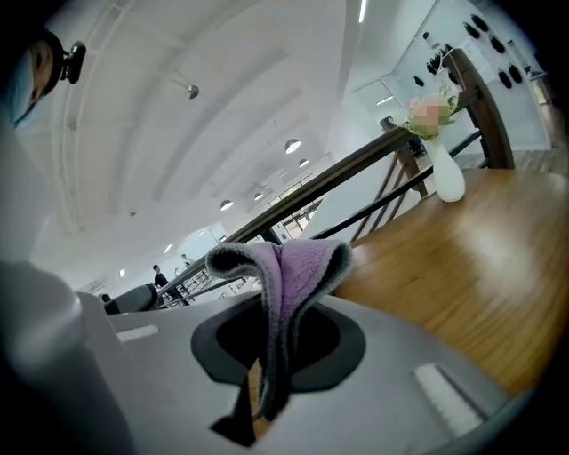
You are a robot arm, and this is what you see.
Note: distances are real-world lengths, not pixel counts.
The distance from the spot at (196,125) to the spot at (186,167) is 1.60 m.
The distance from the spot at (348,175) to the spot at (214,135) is 4.50 m.
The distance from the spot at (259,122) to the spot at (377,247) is 4.98 m.
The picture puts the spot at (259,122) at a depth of 3.76 m.
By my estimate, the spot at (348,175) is 0.55 m from the camera.
